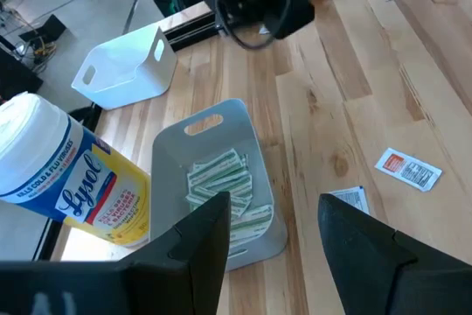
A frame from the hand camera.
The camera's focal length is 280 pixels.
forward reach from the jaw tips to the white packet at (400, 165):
20.7 cm
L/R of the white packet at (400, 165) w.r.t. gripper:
Right
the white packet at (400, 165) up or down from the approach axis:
Down
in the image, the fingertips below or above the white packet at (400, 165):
Below
